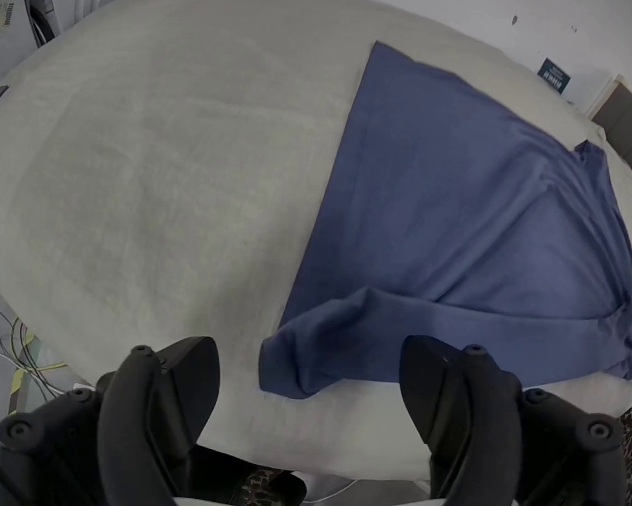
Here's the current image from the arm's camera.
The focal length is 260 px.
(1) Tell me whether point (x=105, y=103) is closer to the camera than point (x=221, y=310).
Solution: no
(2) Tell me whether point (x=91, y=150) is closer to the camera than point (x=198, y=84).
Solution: yes
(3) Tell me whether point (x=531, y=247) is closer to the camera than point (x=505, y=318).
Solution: no
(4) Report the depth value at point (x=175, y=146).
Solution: roughly 18.0 cm
